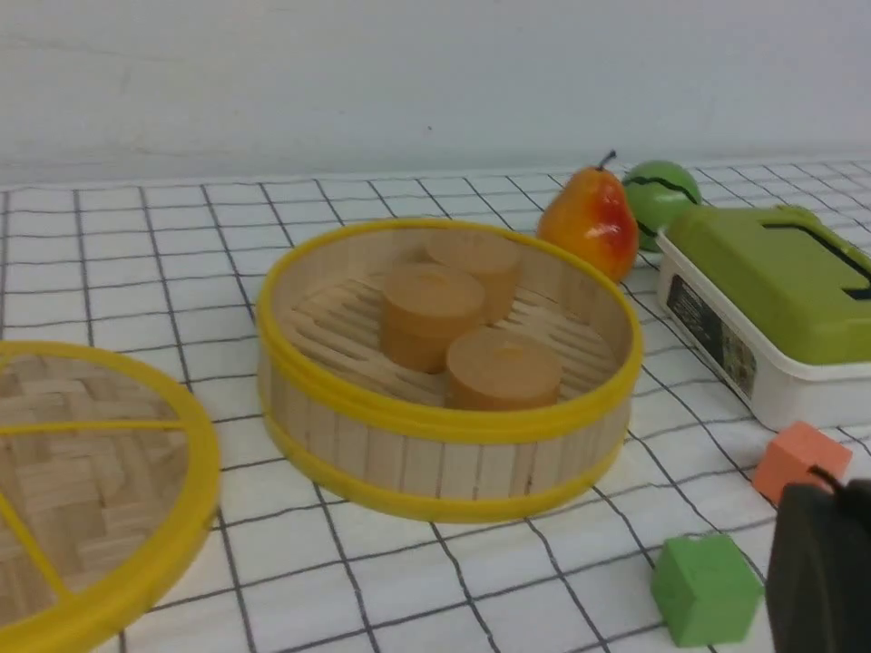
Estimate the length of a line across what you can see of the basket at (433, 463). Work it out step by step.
Real span ~ 19.3 cm
Edge pixels: (261, 352), (631, 389)
Apparent span = sqrt((631 - 261)**2 + (389 - 352)**2) = 372 px
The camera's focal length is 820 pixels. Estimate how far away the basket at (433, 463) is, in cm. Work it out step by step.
Depth = focal length * real span / apparent span = 820 * 19.3 / 372 = 42.5 cm
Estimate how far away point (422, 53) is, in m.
0.743
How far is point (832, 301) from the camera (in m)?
0.494
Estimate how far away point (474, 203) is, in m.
0.755
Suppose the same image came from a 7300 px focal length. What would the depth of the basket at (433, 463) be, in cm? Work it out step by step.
Depth = focal length * real span / apparent span = 7300 * 19.3 / 372 = 378.7 cm
